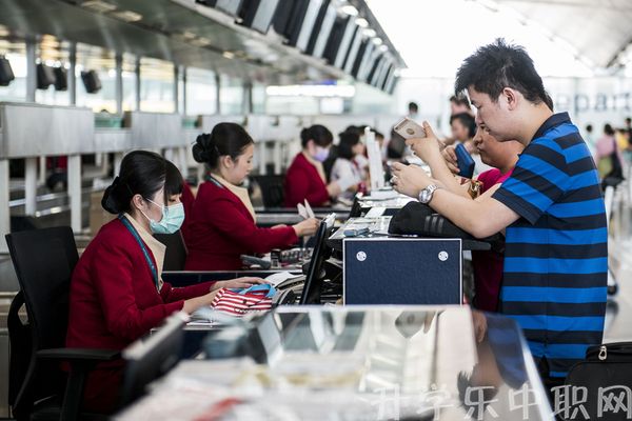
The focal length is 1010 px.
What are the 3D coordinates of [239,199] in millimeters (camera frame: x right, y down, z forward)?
(-408, -59, 5391)

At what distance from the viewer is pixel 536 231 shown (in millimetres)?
2867

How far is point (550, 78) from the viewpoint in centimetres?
3900

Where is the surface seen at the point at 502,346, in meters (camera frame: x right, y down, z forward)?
(0.38, 0.28, 2.06)

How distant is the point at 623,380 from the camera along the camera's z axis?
2.79 metres

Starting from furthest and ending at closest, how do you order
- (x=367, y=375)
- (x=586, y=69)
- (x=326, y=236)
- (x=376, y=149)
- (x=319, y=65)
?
(x=586, y=69), (x=319, y=65), (x=376, y=149), (x=326, y=236), (x=367, y=375)

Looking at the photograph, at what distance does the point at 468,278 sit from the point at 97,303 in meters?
6.37

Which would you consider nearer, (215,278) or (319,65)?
(215,278)

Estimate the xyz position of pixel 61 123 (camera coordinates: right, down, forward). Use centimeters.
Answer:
(-174, -59, 690)

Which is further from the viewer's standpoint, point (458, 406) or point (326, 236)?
point (326, 236)

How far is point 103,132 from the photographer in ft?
26.2

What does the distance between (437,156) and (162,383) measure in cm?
200

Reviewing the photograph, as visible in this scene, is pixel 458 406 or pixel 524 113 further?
pixel 524 113

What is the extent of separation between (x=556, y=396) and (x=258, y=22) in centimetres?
718

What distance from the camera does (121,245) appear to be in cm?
344

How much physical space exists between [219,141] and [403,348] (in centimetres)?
320

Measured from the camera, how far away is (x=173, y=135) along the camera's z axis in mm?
10109

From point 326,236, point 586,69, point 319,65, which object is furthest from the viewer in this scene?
point 586,69

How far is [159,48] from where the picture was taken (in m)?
11.3

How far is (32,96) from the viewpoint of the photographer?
35.8 ft

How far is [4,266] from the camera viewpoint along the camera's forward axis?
5.12 m

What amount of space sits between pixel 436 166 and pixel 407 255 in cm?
63

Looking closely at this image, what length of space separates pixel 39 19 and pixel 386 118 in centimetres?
1796
